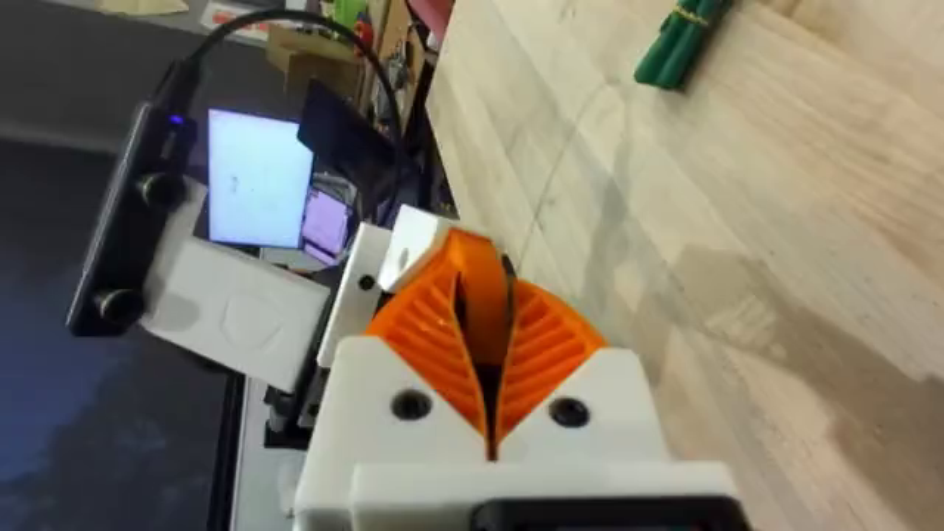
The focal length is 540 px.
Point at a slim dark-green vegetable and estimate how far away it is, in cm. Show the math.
Location: (682, 42)
Edge pixels: (659, 28), (703, 52)
Span in pixels = √((703 - 659)² + (52 - 28)²) = 50 px
Actual span ≈ 2.9 cm
Depth = focal length × actual span / span in pixels = 540 × 2.9 / 50 = 31.3 cm
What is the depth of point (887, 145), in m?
0.215
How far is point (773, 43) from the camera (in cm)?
26.8
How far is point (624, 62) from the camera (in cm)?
38.5
